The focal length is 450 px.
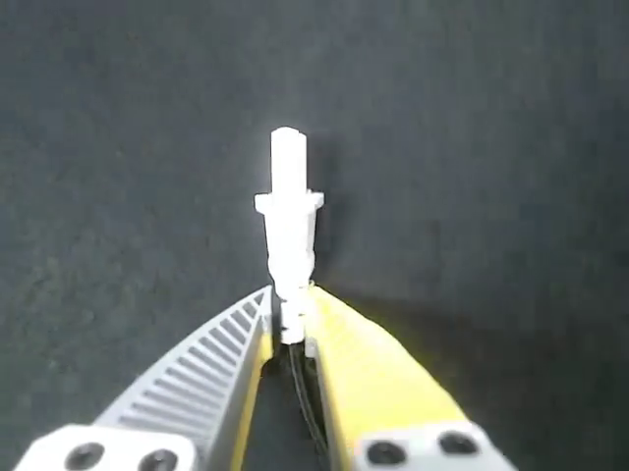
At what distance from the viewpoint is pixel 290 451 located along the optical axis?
0.412 feet

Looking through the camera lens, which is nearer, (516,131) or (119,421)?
(119,421)

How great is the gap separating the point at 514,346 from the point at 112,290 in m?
0.110

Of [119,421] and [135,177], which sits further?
[135,177]

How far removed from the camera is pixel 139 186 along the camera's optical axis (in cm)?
12.5

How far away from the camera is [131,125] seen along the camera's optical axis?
125 millimetres

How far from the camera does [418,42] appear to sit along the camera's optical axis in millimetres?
118

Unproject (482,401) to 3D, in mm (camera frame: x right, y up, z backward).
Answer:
(47, -45, -118)

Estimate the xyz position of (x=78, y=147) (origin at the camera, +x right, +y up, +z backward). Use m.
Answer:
(-0.063, 0.023, -0.126)

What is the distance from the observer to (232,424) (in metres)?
0.089

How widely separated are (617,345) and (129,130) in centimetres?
14.2

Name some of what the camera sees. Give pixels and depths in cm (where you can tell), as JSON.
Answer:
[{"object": "white plug", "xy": [288, 211]}, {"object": "black table cover", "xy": [490, 147], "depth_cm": 11.6}]

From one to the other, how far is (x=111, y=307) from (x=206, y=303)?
2.7 cm

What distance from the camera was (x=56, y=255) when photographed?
0.127 meters

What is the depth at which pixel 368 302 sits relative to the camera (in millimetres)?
120

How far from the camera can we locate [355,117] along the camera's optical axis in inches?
4.73

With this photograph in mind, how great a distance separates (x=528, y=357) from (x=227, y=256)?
0.084 meters
